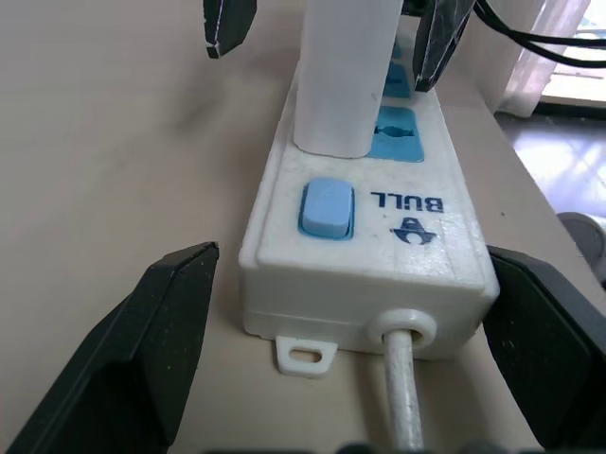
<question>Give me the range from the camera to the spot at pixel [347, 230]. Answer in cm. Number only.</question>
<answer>8.7</answer>
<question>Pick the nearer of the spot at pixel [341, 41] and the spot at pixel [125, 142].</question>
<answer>spot at pixel [341, 41]</answer>
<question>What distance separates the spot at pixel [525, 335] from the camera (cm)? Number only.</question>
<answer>7.4</answer>
